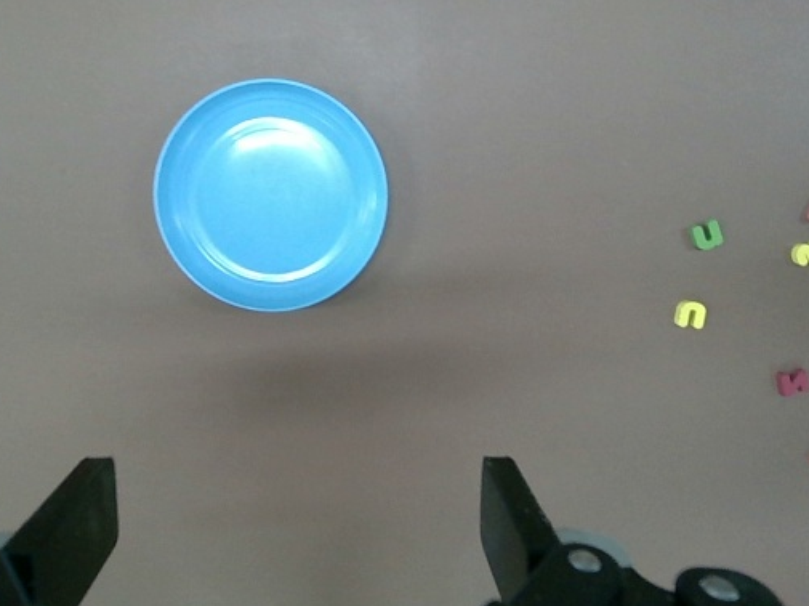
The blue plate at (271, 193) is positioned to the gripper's left.
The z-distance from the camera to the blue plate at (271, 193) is 0.543 meters.
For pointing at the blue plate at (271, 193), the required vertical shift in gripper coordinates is up.
